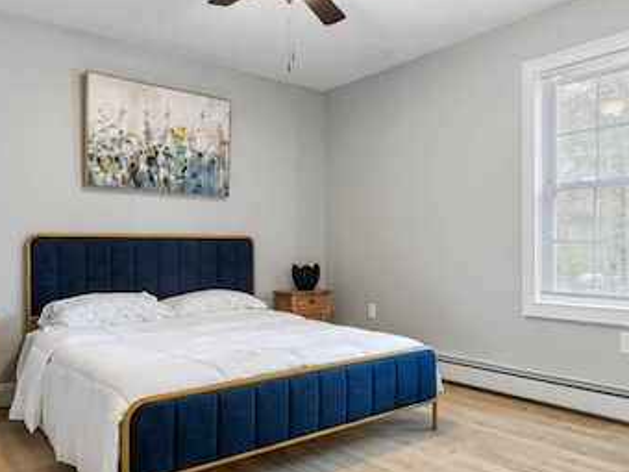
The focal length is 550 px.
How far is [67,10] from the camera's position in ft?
13.0

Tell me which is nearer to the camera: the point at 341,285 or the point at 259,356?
the point at 259,356

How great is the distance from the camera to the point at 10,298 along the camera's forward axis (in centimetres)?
405

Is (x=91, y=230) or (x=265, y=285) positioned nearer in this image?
(x=91, y=230)

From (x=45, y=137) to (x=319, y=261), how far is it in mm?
2561

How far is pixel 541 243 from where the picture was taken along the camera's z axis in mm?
3596

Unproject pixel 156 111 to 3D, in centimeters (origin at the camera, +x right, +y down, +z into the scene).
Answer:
(-120, -97, 456)

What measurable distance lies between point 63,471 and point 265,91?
139 inches

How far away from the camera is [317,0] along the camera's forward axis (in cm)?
287

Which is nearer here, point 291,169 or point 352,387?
point 352,387

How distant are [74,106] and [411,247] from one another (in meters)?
2.76

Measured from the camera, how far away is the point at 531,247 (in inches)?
142

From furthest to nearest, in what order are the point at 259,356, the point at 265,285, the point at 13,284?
the point at 265,285
the point at 13,284
the point at 259,356

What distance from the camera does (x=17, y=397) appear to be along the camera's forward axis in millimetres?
3302

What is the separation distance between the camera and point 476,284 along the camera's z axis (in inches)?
159

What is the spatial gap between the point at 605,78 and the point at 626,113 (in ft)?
0.92

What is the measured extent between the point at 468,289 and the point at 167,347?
224 centimetres

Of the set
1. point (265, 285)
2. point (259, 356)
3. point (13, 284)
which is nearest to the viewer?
point (259, 356)

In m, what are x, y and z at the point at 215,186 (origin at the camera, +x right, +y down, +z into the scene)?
(-0.80, -0.42, 4.86)

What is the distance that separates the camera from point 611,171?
10.6ft

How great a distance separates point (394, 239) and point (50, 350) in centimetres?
272

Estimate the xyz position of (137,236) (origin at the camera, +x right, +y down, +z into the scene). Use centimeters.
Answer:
(-133, 1, 451)

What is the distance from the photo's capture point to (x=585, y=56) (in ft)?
10.8
